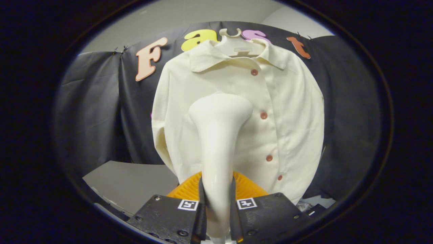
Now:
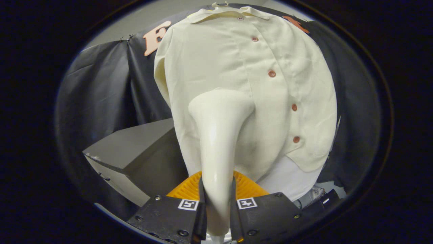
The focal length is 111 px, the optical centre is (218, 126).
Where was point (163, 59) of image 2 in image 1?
[161, 125]
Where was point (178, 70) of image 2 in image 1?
[181, 148]
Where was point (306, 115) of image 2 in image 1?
[291, 178]
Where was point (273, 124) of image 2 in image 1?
hidden
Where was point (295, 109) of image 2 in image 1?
[282, 177]
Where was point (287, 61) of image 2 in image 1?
[287, 140]
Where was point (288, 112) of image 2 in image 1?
[276, 181]
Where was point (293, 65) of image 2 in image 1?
[291, 143]
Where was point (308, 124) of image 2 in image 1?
[291, 183]
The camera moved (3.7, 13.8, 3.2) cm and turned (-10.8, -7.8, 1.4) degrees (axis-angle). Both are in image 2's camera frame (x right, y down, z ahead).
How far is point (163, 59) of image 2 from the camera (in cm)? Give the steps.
Match in image 1: (161, 125)
Lens distortion: too large to triangulate
Depth ≈ 18.5 cm
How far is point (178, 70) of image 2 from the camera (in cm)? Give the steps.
Match in image 1: (181, 148)
Lens distortion: too large to triangulate
Depth ≈ 18.4 cm
